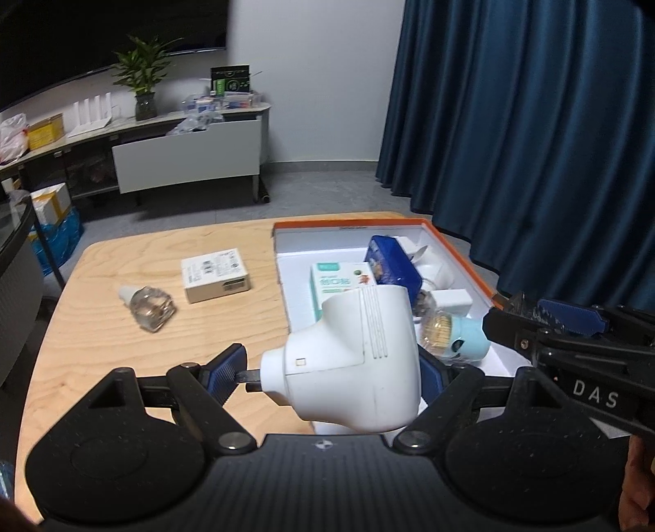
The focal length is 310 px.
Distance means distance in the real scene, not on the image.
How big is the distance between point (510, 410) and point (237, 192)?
153.4 cm

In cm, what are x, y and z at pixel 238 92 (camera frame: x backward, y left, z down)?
(-120.6, 41.6, -88.2)

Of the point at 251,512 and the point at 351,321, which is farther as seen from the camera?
the point at 351,321

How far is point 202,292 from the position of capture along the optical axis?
0.332 meters

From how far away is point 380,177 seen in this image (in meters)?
1.684

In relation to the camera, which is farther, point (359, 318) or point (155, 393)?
point (359, 318)

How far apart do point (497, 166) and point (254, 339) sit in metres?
1.138

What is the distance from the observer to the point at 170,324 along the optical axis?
30.6 centimetres

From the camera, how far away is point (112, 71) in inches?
37.18

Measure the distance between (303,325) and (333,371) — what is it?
0.714 ft

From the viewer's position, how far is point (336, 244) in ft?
1.417

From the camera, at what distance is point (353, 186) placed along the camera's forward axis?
164.8 centimetres

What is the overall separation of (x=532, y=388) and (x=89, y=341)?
38.8 centimetres

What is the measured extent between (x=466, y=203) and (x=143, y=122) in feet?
4.722

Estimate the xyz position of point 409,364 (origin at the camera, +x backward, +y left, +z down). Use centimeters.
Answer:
(-10.7, -3.1, 3.1)

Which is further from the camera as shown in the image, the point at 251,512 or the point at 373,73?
the point at 373,73

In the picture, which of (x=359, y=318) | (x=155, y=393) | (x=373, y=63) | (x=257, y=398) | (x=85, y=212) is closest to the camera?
(x=155, y=393)

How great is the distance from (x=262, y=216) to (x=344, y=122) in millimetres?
794

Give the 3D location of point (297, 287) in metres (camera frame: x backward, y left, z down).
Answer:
(-0.370, 0.035, 0.010)

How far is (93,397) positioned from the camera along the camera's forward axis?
0.216 ft

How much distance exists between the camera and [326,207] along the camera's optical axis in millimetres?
1409

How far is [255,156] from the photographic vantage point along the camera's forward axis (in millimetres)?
1127

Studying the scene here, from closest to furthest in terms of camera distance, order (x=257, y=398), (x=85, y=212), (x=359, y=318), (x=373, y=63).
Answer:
1. (x=359, y=318)
2. (x=257, y=398)
3. (x=85, y=212)
4. (x=373, y=63)
